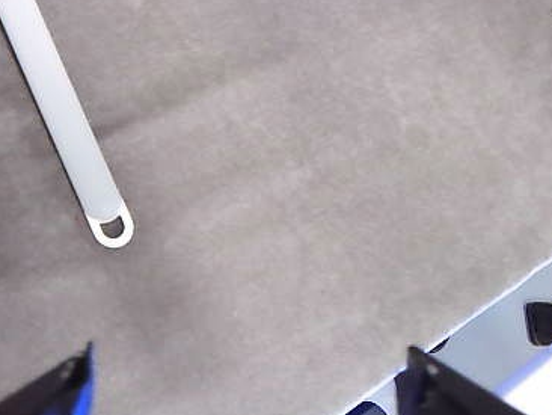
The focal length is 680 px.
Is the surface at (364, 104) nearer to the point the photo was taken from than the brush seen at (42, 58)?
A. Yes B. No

B

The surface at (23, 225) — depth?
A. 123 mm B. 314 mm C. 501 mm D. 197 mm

B

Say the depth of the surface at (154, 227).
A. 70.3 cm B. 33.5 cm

B

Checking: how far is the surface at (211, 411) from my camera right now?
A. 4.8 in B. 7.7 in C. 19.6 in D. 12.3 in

D

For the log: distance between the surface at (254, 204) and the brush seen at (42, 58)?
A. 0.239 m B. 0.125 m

B

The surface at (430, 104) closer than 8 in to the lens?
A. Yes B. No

B

